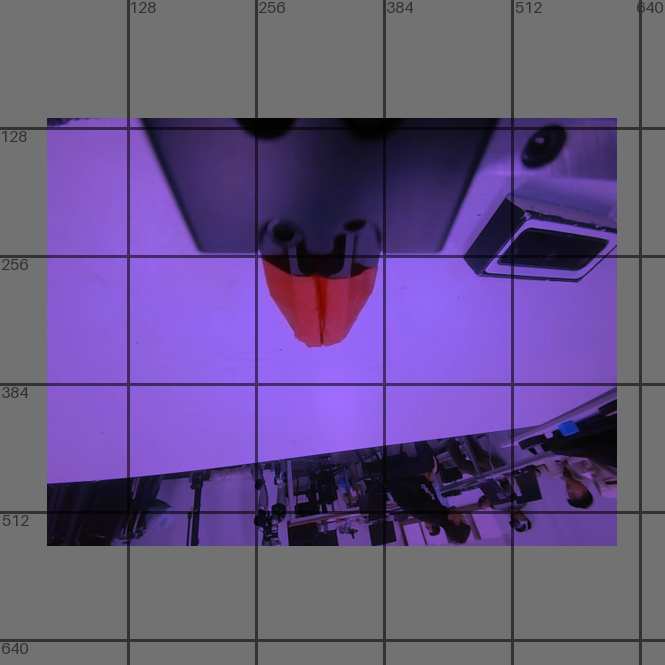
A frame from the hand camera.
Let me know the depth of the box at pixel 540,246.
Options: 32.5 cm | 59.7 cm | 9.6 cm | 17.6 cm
17.6 cm
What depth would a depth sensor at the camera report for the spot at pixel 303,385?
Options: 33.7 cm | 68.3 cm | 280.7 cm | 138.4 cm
33.7 cm
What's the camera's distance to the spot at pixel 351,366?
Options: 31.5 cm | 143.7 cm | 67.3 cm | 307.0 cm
31.5 cm
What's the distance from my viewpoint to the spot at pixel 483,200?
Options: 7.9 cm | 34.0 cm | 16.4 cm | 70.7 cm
16.4 cm
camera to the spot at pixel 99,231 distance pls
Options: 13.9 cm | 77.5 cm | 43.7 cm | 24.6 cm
13.9 cm
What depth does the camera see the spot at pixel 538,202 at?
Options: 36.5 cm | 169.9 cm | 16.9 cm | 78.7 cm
16.9 cm
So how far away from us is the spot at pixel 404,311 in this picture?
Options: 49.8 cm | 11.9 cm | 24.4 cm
24.4 cm
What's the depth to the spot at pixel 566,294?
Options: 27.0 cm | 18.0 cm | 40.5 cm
27.0 cm
